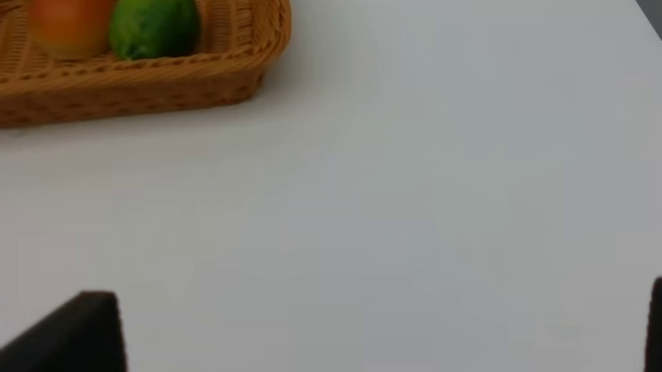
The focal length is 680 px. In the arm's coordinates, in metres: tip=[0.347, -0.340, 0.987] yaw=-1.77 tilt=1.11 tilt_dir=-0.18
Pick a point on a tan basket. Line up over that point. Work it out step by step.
Tan basket: at (136, 84)
Going straight down, the gripper lands: below the image
Offset right in the image ~ -0.165 m
Offset up in the image ~ 0.281 m
Image right, in the arm's axes = (cos(yaw), sin(yaw)) = (cos(-1.77), sin(-1.77)) = (-0.198, -0.980)
Image up, in the arm's axes = (-sin(yaw), cos(yaw)) = (0.980, -0.198)
Move = offset right * image right + offset up * image up = -0.165 * (-0.198, -0.980) + 0.281 * (0.980, -0.198) = (0.308, 0.106) m
New position = tip + move = (0.347, -0.340) + (0.308, 0.106) = (0.655, -0.234) m
Distance to move = sqrt(0.308**2 + 0.106**2) = 0.326 m
Lined up to begin with (within 0.02 m)? 0.326 >= 0.02, so no
